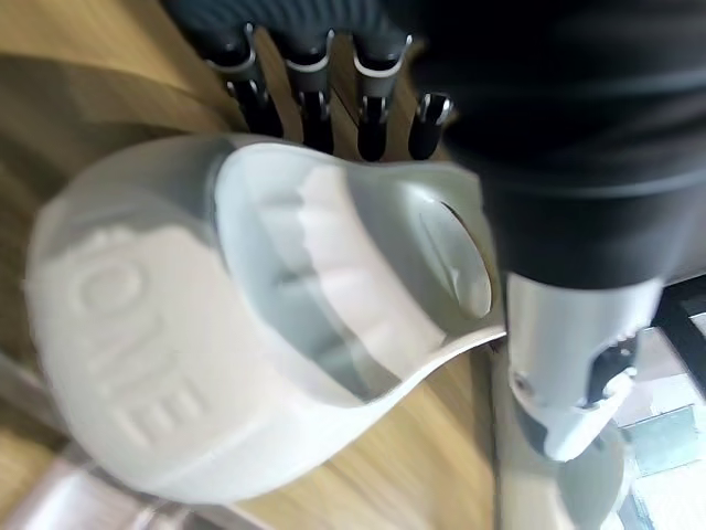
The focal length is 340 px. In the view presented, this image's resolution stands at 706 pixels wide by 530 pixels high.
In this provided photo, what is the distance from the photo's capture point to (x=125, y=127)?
0.448ft

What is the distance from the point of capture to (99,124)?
0.131 m

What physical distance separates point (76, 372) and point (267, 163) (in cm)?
8.1

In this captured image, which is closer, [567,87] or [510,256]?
[567,87]

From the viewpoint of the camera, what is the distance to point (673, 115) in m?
0.048

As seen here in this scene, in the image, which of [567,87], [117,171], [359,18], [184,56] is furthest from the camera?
[184,56]

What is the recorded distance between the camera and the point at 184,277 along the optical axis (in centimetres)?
8.9

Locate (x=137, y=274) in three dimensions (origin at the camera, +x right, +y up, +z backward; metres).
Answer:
(-0.057, 0.002, -0.088)

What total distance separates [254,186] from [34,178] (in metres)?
0.076

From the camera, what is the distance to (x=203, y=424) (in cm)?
8.4

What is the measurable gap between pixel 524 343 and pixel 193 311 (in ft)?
0.281

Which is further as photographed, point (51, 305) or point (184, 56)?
point (184, 56)

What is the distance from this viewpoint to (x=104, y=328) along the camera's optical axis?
0.086m

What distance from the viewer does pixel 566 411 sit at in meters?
0.097

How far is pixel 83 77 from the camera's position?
0.421ft

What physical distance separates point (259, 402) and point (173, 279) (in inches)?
1.52

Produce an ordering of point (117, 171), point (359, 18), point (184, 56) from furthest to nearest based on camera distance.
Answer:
point (184, 56) → point (117, 171) → point (359, 18)

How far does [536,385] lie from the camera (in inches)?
3.78

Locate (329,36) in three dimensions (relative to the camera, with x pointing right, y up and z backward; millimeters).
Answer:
(-11, 84, -117)

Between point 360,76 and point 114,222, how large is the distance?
9.7 cm

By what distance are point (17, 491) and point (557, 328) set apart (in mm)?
166

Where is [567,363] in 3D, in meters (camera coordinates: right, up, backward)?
(0.051, -0.020, -0.085)
